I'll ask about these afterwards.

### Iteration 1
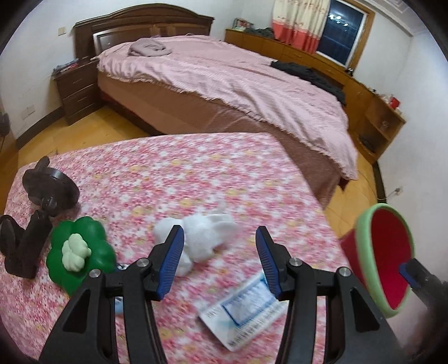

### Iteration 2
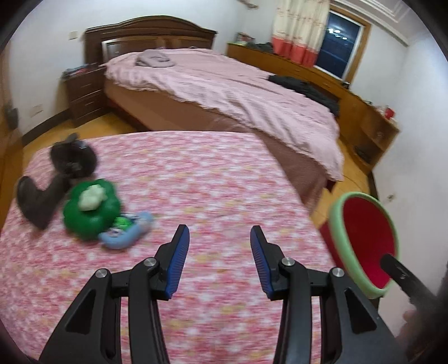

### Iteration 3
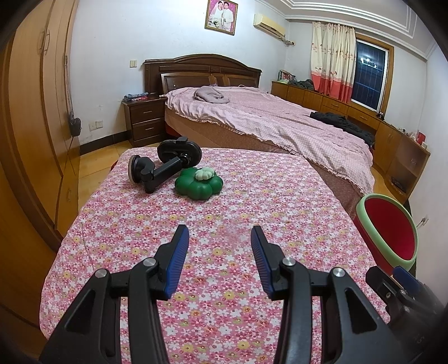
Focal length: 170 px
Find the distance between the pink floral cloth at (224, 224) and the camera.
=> Approximately 0.279 metres
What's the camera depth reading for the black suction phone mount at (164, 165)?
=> Approximately 0.338 metres
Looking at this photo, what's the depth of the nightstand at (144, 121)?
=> Approximately 1.607 metres
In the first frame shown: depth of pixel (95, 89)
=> Approximately 1.061 metres
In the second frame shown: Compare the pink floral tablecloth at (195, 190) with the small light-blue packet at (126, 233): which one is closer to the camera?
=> The small light-blue packet
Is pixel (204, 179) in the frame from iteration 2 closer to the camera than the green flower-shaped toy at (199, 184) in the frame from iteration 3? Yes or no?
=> Yes
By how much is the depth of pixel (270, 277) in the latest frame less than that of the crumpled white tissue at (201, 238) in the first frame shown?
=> 0.078 metres
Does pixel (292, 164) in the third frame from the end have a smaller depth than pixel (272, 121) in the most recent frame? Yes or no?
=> Yes
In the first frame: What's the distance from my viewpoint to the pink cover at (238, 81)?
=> Approximately 0.673 metres
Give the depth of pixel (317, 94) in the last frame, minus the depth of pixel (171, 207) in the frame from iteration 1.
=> 2.261 metres
